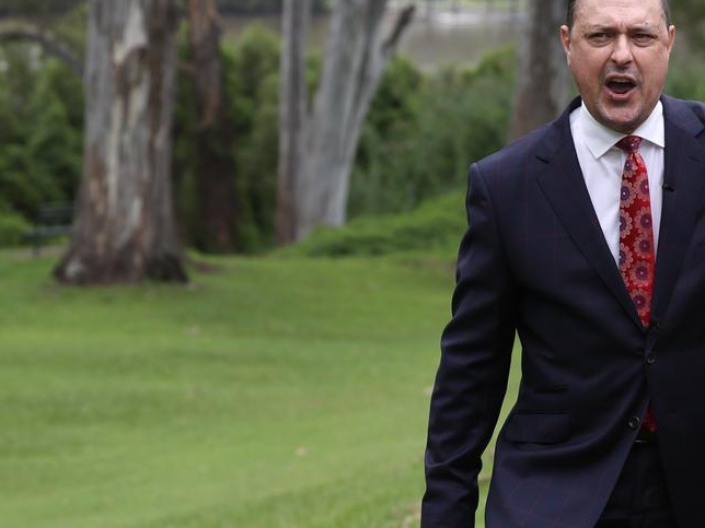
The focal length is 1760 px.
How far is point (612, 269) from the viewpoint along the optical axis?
3506mm

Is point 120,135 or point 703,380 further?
point 120,135

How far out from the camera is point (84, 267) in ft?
70.7

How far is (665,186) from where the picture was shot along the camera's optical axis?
11.6ft

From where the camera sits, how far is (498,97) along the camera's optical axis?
38.9m

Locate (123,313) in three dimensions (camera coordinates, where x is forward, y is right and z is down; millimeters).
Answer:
(20035, -2605, 561)

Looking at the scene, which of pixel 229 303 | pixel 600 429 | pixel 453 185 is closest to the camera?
pixel 600 429

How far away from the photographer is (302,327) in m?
19.9

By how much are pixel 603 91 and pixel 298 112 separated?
28.7 m

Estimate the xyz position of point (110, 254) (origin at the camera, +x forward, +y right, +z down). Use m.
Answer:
(21.49, -2.95, -0.12)

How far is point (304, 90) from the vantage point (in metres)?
32.1

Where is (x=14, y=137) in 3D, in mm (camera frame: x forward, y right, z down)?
(43310, -8266, -3108)

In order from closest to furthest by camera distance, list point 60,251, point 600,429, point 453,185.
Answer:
1. point 600,429
2. point 60,251
3. point 453,185

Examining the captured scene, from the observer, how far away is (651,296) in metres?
3.52

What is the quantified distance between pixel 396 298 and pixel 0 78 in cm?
2545

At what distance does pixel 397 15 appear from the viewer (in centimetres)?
3188

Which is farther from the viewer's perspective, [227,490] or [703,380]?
[227,490]

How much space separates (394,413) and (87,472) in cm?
272

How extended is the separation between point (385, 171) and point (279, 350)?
2465 centimetres

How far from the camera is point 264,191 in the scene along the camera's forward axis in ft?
144

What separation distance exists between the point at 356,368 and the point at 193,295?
14.5 feet

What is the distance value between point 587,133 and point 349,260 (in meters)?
22.3

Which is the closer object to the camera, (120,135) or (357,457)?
(357,457)
